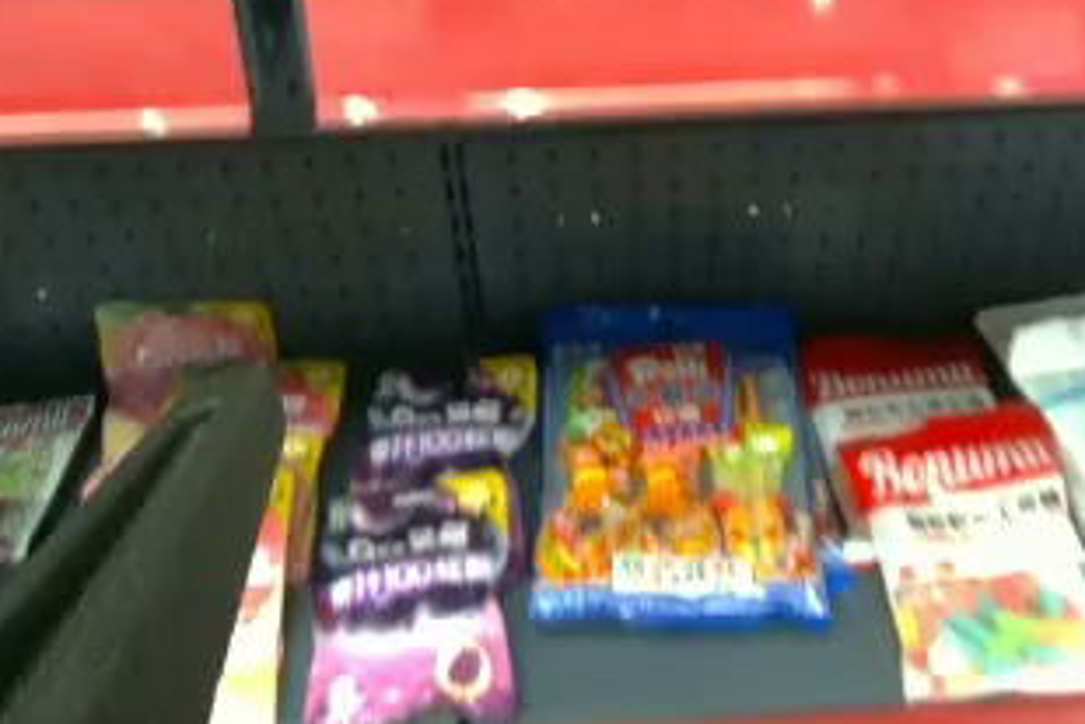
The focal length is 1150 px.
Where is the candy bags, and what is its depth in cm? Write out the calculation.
Pixel: (666, 473)
Opposite edges: (544, 466), (806, 466)
Size in pixels = 806 - 544 = 262 px
Actual size ~ 14.8 cm
Distance from the camera = focal length * actual size / size in pixels = 1150 * 14.8 / 262 = 65.0 cm
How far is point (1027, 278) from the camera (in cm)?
75.3
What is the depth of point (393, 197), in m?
0.67
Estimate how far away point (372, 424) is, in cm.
70.1
